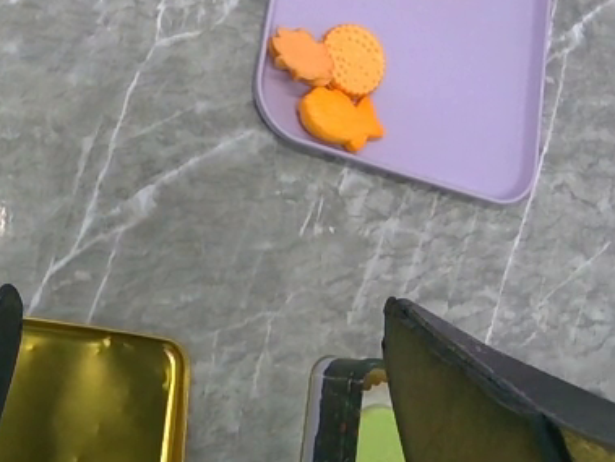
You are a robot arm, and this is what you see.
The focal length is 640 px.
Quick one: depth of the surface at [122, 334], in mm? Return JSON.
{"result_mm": 329}

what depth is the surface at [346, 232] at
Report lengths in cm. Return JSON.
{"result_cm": 41.4}

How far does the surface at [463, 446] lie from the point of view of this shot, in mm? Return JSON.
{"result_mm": 104}

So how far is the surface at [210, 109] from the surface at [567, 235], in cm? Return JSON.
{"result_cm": 29.2}

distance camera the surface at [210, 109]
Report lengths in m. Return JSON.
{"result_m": 0.379}

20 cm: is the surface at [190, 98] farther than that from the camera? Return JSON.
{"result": true}

